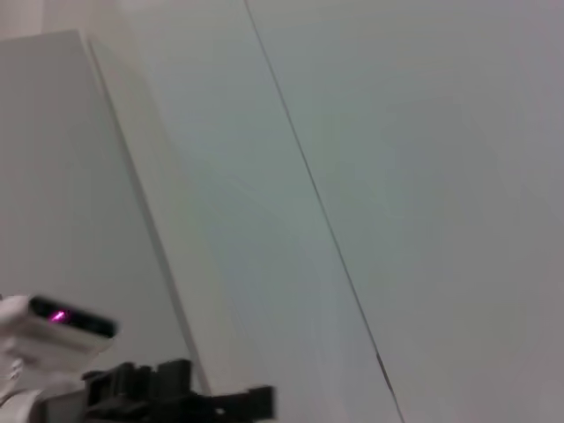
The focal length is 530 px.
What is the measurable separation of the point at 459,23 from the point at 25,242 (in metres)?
1.168

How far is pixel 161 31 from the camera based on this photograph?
816mm

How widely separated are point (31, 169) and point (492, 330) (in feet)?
3.792

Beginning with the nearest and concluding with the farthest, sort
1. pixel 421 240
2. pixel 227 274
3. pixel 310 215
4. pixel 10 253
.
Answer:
pixel 421 240
pixel 310 215
pixel 227 274
pixel 10 253

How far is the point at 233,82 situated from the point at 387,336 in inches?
14.04

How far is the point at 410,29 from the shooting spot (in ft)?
1.352

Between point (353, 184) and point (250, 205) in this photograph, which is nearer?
point (353, 184)

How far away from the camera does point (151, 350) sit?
4.313 ft

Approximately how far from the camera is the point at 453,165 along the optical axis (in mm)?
420

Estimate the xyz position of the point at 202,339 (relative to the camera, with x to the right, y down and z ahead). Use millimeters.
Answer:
(-186, 275, 1163)

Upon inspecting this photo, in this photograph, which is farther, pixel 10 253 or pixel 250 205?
pixel 10 253

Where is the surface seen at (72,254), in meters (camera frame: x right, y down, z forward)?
(-0.515, 0.098, 1.287)

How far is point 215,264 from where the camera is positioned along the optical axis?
929 mm

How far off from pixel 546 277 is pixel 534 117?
0.377 ft

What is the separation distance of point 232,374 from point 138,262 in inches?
17.02

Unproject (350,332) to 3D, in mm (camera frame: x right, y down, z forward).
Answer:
(72, 138, 617)

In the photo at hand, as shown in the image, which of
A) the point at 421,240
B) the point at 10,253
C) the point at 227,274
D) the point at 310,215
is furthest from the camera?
the point at 10,253

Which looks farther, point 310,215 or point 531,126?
point 310,215

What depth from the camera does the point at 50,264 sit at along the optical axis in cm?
127.2

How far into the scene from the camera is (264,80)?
0.606 meters

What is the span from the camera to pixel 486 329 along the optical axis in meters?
0.447

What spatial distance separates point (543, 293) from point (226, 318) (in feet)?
2.168

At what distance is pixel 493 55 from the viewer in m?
0.363
